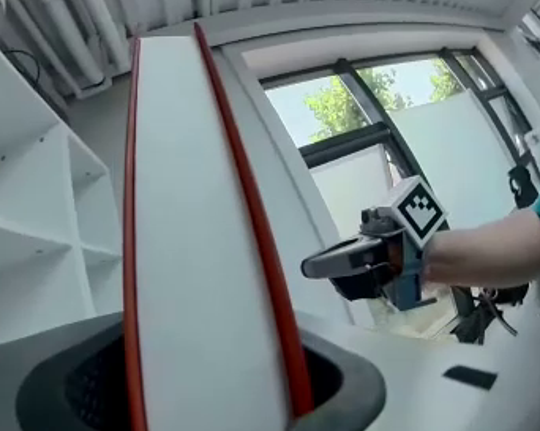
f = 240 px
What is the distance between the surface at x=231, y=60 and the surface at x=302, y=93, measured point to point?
~26.7 in
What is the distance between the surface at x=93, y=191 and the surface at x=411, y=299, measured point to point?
~33.8 in
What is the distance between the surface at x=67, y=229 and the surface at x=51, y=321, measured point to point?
~7.4 in
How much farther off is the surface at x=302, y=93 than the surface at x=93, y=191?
~44.8 in
